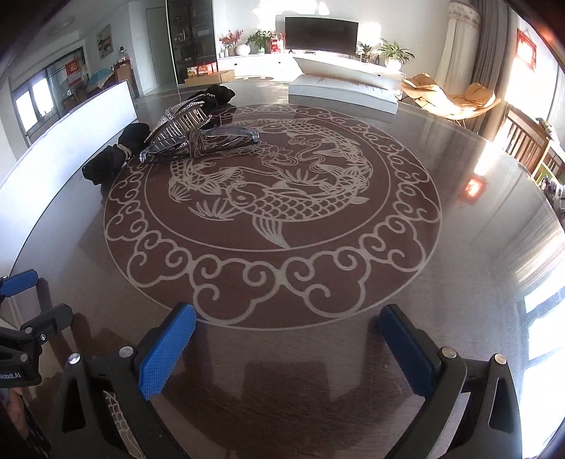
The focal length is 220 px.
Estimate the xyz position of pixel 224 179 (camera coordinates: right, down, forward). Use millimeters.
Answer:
(-55, -55, 179)

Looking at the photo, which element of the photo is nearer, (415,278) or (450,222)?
(415,278)

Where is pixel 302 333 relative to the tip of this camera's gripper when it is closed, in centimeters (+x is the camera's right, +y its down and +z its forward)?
(0.7, 1.1, -2.3)

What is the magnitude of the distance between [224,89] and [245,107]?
51 millimetres

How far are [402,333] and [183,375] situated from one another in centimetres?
11.0

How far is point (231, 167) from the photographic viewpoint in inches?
7.51

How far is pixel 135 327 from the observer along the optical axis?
0.102 metres

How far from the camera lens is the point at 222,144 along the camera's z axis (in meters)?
0.204

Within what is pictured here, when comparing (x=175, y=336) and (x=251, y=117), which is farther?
(x=251, y=117)

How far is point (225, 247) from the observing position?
5.39 inches

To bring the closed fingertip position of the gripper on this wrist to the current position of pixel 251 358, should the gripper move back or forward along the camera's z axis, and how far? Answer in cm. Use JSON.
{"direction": "back", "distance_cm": 3.2}

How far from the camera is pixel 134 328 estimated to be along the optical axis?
3.98 inches

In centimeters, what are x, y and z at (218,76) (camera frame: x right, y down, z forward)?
(-86.8, -211.4, 206.4)

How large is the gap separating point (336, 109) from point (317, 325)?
324 millimetres

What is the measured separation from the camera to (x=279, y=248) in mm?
137

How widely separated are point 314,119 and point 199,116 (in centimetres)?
15.5

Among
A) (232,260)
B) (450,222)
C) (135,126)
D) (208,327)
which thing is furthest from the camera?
(135,126)

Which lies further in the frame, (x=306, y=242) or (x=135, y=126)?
(x=135, y=126)

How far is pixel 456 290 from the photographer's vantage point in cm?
11.6

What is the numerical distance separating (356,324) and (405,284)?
1.70 inches

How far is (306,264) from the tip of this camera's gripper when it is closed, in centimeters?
2.5

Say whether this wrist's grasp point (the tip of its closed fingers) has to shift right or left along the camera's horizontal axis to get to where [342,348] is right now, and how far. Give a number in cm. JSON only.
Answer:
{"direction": "right", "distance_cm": 2.8}

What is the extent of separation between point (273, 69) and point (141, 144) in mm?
2848

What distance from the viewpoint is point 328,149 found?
0.211m

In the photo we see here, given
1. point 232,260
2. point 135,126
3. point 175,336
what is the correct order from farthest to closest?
point 135,126 > point 232,260 > point 175,336

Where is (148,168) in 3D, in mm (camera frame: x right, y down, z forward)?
(-155, -82, 199)

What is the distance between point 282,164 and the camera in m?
0.193
